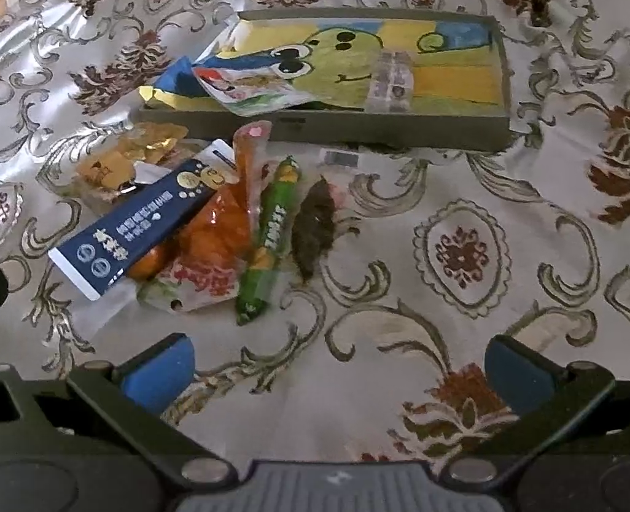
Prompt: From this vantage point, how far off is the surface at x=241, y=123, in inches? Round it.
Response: ~16 inches

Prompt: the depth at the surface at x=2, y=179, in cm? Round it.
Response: ~34 centimeters

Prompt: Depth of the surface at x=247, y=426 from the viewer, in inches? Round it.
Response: ~8 inches

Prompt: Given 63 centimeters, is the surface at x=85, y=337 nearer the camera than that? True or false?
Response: true

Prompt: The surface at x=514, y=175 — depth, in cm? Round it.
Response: ~31 centimeters

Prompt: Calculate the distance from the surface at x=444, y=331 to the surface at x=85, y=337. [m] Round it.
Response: ~0.22 meters

